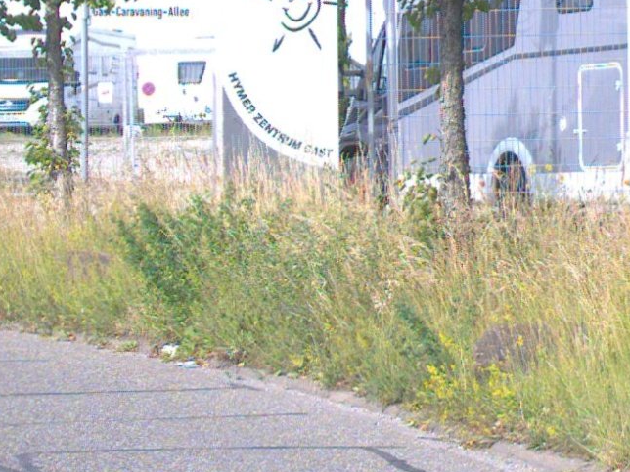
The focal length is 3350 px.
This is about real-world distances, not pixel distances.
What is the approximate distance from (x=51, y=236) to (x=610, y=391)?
968cm

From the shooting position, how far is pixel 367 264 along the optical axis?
55.9 feet

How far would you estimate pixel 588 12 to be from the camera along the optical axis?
28.3 m

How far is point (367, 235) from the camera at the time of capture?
56.2ft

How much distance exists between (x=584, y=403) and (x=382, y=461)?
1051mm

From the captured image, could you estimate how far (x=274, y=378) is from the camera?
16550mm

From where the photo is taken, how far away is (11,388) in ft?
52.5

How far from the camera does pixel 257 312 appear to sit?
17827 millimetres

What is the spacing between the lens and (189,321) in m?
19.2

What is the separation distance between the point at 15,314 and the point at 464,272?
24.7 ft

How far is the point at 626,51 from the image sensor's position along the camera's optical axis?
90.3ft

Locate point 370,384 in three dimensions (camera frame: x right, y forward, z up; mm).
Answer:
(263, 15823, -697)

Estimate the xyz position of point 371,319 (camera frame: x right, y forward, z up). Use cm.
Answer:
(28, 1633, -40)

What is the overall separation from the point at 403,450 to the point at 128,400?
2.60 m

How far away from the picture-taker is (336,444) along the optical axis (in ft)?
44.4

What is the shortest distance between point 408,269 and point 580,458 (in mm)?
4199

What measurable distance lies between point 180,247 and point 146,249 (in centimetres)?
186

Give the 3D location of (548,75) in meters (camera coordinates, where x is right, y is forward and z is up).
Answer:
(1.79, 25.71, 1.23)
